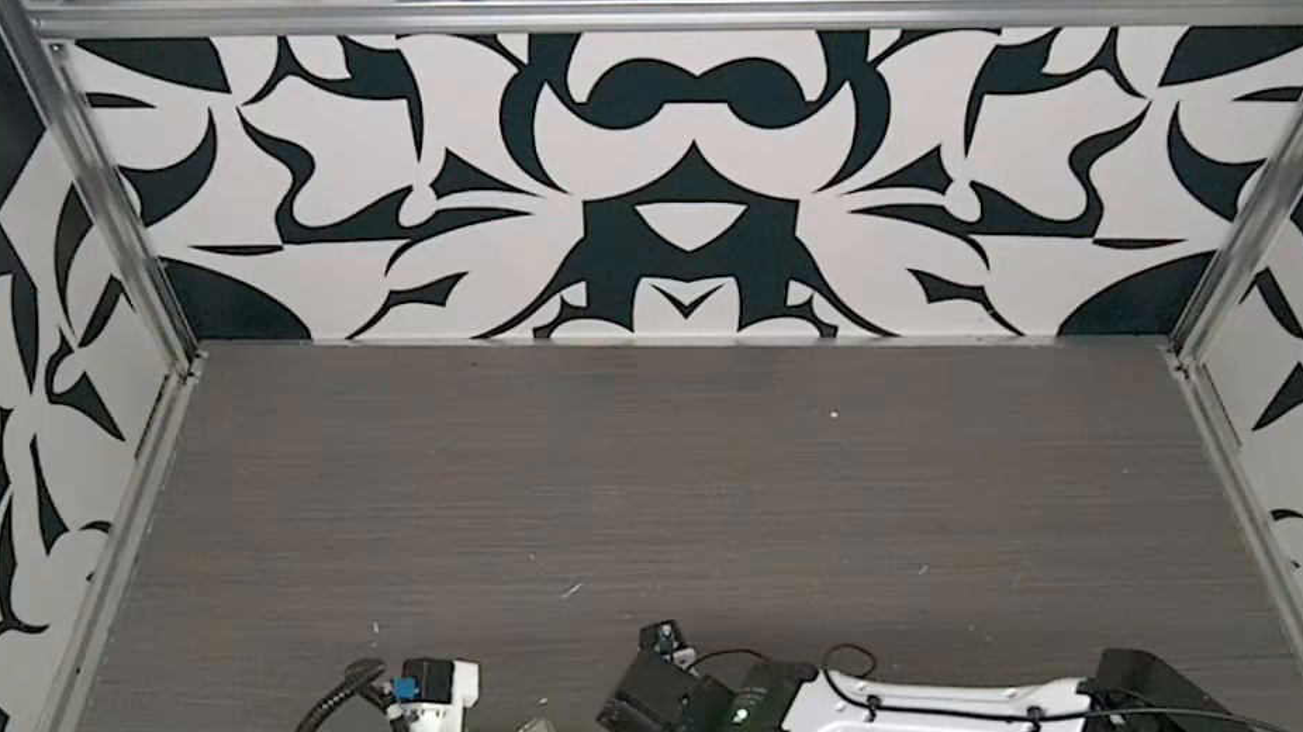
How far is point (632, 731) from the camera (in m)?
0.71
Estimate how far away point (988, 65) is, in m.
1.01
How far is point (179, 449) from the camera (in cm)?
118.0
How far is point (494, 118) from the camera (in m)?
1.05
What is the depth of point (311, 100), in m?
1.04
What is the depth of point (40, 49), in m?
0.96
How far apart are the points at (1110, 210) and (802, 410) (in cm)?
38.8
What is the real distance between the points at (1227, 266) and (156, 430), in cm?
120.7
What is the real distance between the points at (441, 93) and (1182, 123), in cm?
73.4
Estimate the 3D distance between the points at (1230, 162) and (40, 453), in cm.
120.8
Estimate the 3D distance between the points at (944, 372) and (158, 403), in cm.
91.4
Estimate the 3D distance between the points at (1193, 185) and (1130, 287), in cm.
13.1
